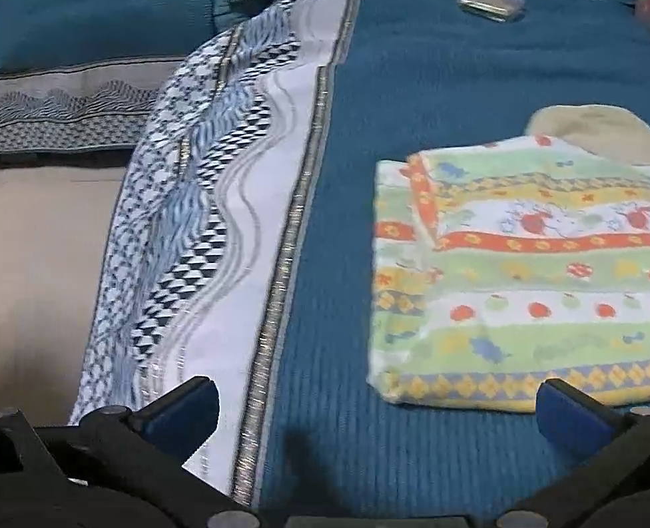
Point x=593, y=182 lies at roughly 259 mm from the camera.
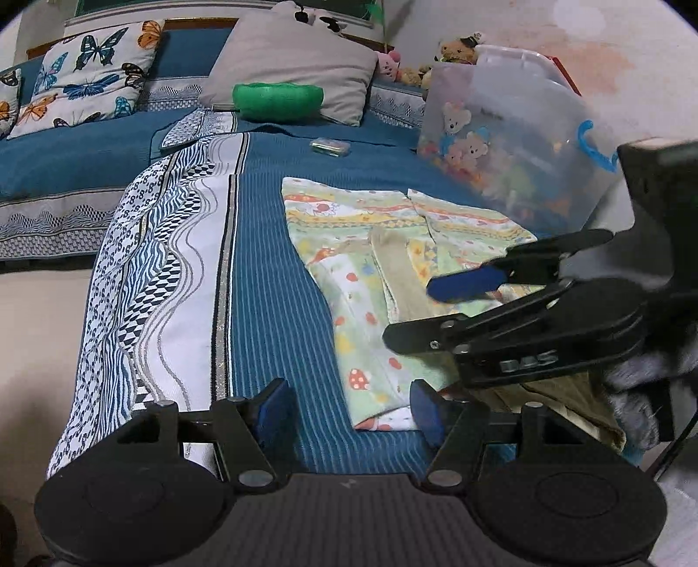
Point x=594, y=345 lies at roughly 91 mm from the camera.
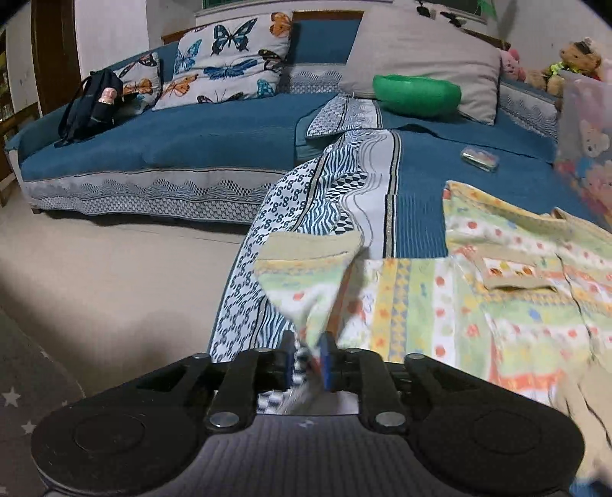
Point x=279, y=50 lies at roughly 934 mm from the camera.
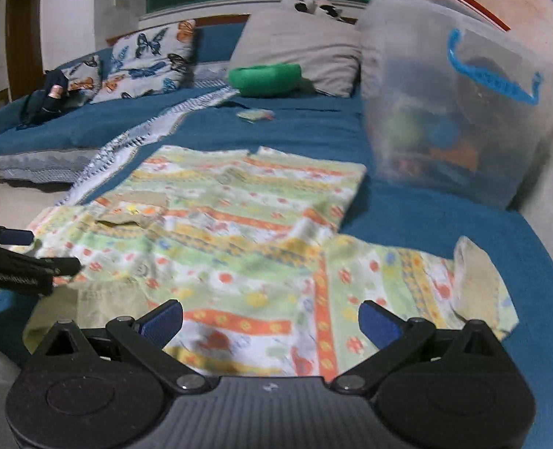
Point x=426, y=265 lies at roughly 217 mm from the camera.
